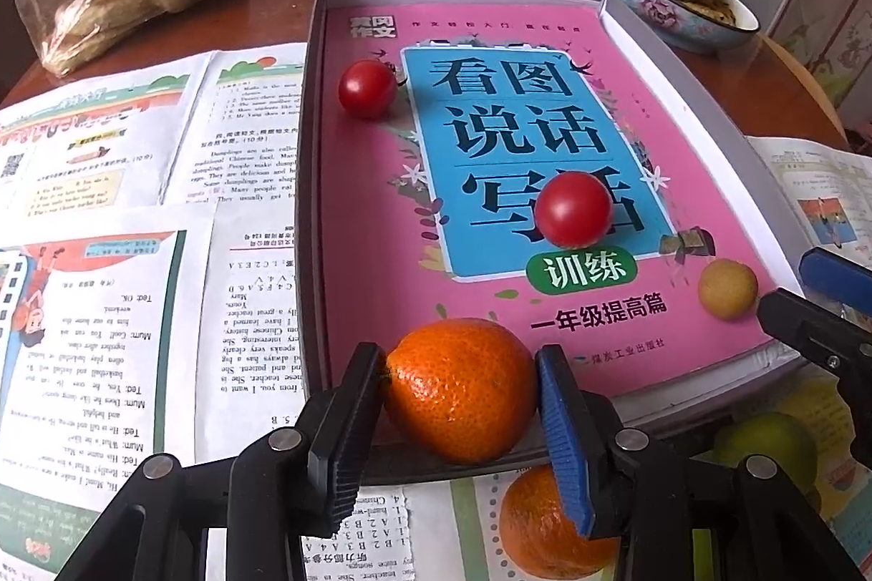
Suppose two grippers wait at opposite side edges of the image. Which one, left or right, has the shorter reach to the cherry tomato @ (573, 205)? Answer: right
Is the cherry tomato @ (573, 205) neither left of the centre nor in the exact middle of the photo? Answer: yes
